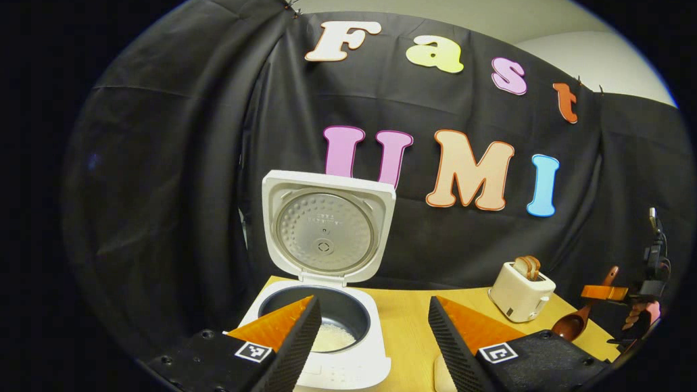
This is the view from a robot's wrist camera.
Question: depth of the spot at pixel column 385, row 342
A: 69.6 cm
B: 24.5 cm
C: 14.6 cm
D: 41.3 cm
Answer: D

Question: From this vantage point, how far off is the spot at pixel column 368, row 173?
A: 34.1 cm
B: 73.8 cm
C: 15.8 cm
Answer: B

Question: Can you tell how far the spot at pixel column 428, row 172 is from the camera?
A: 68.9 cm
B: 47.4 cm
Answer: A

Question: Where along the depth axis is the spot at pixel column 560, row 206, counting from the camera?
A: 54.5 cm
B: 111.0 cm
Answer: A

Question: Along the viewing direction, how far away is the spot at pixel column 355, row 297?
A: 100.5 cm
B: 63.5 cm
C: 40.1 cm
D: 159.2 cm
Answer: C

